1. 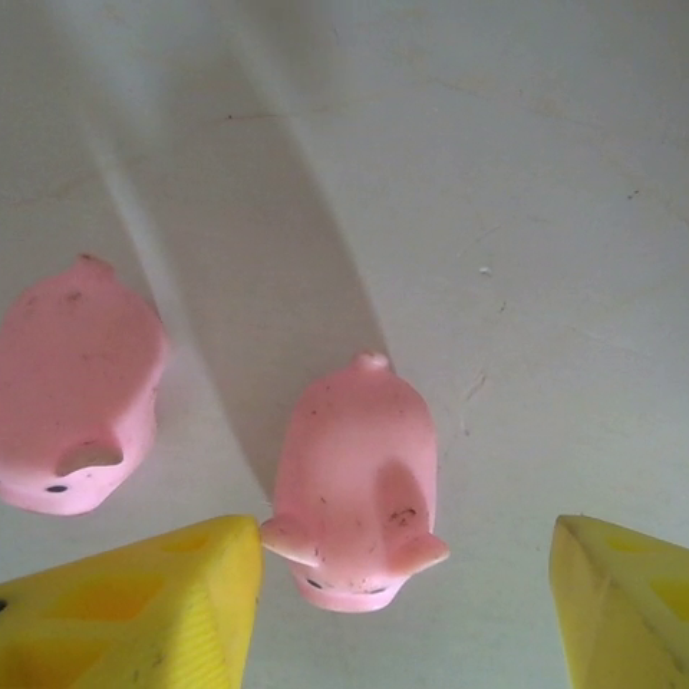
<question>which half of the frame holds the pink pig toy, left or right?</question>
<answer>left</answer>
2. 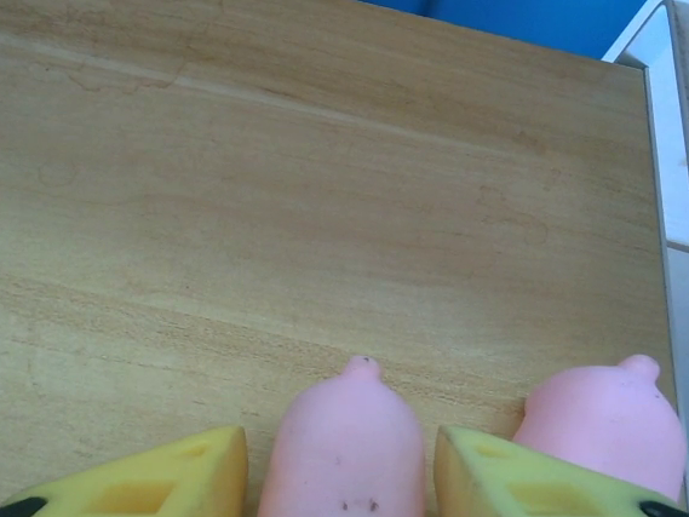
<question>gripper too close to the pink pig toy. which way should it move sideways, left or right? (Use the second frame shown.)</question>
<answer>left</answer>
